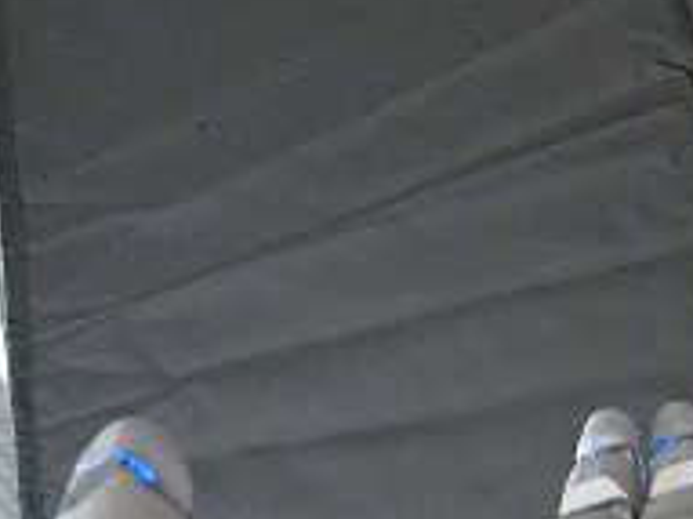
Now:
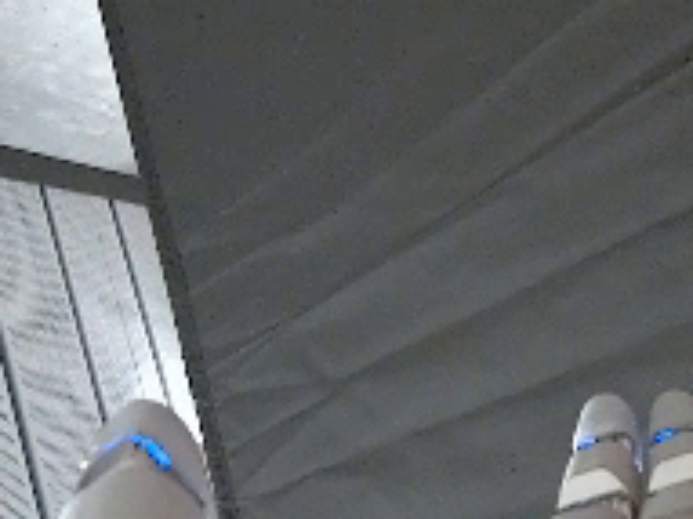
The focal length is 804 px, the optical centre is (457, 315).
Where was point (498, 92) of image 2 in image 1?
[390, 114]
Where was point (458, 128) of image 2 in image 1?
[343, 142]
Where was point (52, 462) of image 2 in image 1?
out of view
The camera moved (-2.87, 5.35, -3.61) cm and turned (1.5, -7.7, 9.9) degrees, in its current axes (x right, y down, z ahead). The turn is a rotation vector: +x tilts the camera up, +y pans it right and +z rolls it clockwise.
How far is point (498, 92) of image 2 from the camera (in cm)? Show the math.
Match in image 1: (390, 114)
Lens distortion: small, but non-square pixels can throw off triangulation
Depth ≈ 77.6 cm
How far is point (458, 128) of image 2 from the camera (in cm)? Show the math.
Match in image 1: (343, 142)
Lens distortion: small, but non-square pixels can throw off triangulation
Depth ≈ 80.0 cm
